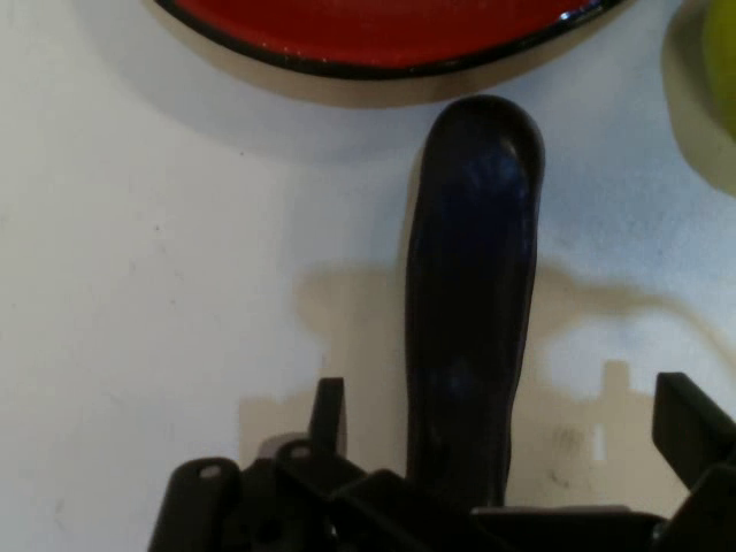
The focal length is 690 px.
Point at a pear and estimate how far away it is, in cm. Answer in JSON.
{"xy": [715, 68], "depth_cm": 19.8}
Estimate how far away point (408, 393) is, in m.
0.226
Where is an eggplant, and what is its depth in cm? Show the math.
Pixel: (472, 311)
Endpoints: (405, 295), (530, 305)
Apparent size = √((530 − 405)² + (305 − 295)²) = 125 px
Actual size ≈ 3.9 cm
Distance from the camera = focal length × actual size / apparent size = 690 × 3.9 / 125 = 21.5 cm
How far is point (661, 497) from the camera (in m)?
0.222
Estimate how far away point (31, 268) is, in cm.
27.6
